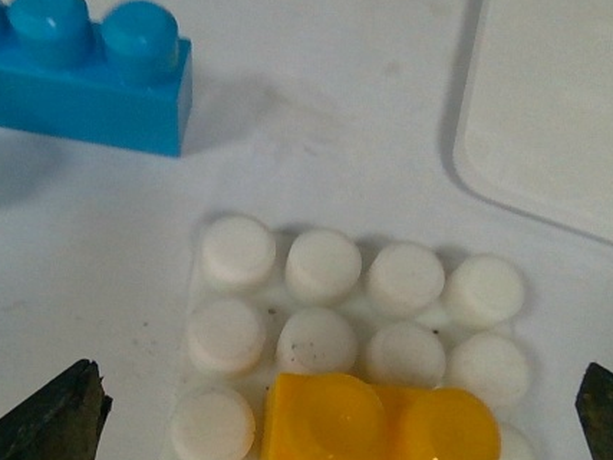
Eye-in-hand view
The camera's distance to the yellow block at pixel column 379, row 436 comes out to 150 millimeters.
Comparing point column 289, row 138 with point column 119, row 377, the nearer to the camera is point column 119, row 377.
From the viewpoint of this photo, point column 56, row 109 is 223 millimeters away.
From the viewpoint of this photo, point column 165, row 210 is 235 millimeters away.
Measured point to point, the yellow block at pixel column 379, row 436 and point column 139, row 263 are 119 millimeters apart.
